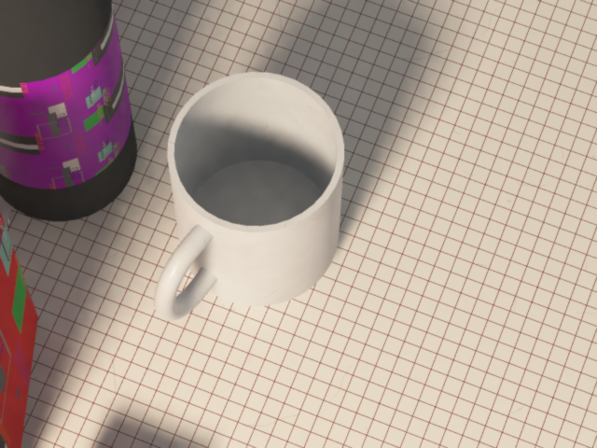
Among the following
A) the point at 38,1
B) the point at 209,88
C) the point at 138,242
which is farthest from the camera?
the point at 138,242

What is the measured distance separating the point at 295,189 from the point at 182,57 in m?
0.096

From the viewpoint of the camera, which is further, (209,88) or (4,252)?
(209,88)

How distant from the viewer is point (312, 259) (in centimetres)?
88.0

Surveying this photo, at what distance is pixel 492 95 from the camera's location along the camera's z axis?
0.957 meters

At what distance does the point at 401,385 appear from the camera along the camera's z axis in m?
0.896

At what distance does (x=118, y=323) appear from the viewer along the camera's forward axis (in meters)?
0.907

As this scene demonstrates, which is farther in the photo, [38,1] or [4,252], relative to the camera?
[4,252]

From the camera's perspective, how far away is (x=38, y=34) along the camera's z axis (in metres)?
0.754

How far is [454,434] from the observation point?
0.887 m

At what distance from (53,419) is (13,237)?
97mm

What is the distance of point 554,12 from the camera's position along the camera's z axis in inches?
38.41

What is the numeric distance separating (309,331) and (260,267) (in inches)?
2.28

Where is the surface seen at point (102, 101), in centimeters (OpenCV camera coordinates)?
(-8.8, -5.5, 83.7)

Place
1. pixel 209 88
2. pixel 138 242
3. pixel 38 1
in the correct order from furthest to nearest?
pixel 138 242, pixel 209 88, pixel 38 1

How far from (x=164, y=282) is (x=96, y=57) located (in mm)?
107

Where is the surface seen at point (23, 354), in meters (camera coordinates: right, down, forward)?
(-0.128, 0.061, 0.870)

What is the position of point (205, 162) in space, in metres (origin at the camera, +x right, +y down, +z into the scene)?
(-0.045, -0.030, 0.915)

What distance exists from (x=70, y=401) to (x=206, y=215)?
5.08 inches

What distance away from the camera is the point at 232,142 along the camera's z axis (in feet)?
2.994

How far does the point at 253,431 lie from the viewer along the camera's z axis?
2.909 ft

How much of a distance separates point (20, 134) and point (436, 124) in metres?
0.226

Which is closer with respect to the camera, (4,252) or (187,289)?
(4,252)
